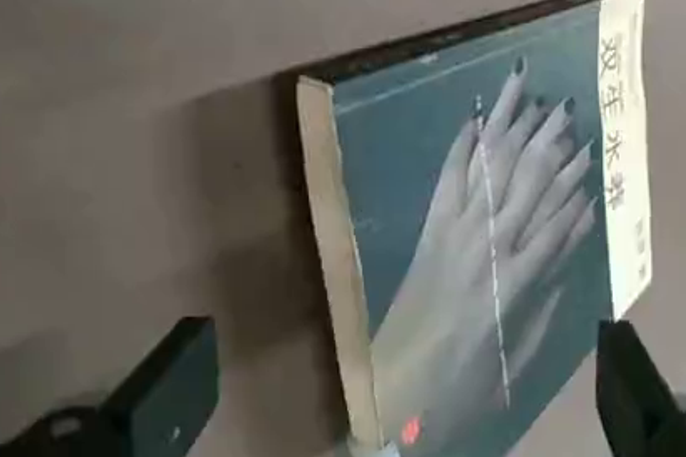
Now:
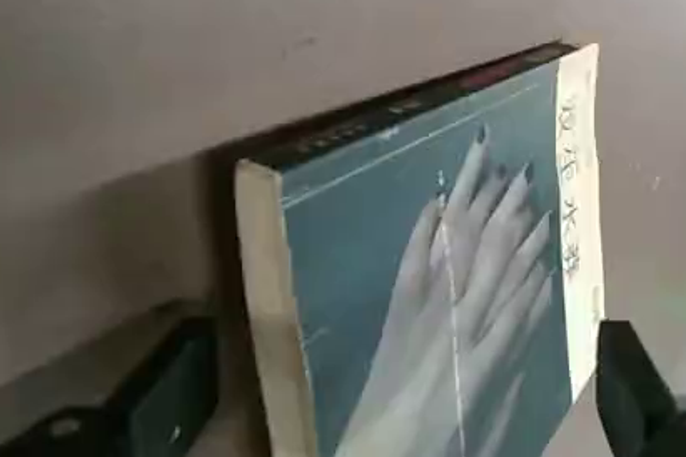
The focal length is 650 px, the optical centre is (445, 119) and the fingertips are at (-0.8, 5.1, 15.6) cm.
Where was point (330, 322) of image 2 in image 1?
[376, 215]
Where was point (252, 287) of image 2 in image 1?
[312, 179]
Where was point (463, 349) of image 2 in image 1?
[501, 256]
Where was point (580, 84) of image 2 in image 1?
[624, 25]
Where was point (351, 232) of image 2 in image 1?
[394, 141]
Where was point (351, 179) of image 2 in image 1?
[395, 95]
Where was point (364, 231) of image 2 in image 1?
[407, 141]
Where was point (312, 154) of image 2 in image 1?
[360, 72]
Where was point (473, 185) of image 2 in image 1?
[511, 111]
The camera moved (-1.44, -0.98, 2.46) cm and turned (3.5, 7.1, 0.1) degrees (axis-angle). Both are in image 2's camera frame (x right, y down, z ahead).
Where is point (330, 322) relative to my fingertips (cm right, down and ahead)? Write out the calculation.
In image 1: (376, 215)
Lens distortion: small
Corrected for the turn = (376, 215) rotated by (-3.5, -7.1, -0.1) degrees = (292, 259)
Parallax in y = 259 - 322 = -63 px
Pixels from centre = 259 - 119 = 140 px
Depth = (focal length * move down - pixels from centre * move ahead) / parallax = (650 * (-0.98) - 140 * 2.46) / (-63) = (-637 - 344.4) / (-63) = -981.4 / (-63) = 15.6 cm
Right of the camera = (x - centre x) * depth / focal length = (330 - 445) * 15.6 / 650 = -2.8 cm
Down from the camera = (y - centre y) * depth / focal length = (322 - 119) * 15.6 / 650 = 4.9 cm
Offset = (right, down, depth) - fingertips = (-2.8, 4.9, 15.6) - (-0.8, 5.1, 15.6) = (-2.0, -0.2, 0.0) cm
Would the fingertips close on that exact spot? yes
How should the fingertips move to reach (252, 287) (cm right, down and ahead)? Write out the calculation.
In image 1: (312, 179)
Lens distortion: small
Corrected for the turn = (312, 179) rotated by (-3.5, -7.1, -0.1) degrees = (224, 222)
Parallax in y = 222 - 287 = -65 px
Pixels from centre = 222 - 119 = 103 px
Depth = (focal length * move down - pixels from centre * move ahead) / parallax = (650 * (-0.98) - 103 * 2.46) / (-65) = (-637 - 253.38) / (-65) = -890.38 / (-65) = 13.7 cm
Right of the camera = (x - centre x) * depth / focal length = (252 - 445) * 13.7 / 650 = -4.1 cm
Down from the camera = (y - centre y) * depth / focal length = (287 - 119) * 13.7 / 650 = 3.5 cm
Offset = (right, down, depth) - fingertips = (-4.1, 3.5, 13.7) - (-0.8, 5.1, 15.6) = (-3.3, -1.6, -1.9) cm
Would the fingertips close on that exact spot? maybe
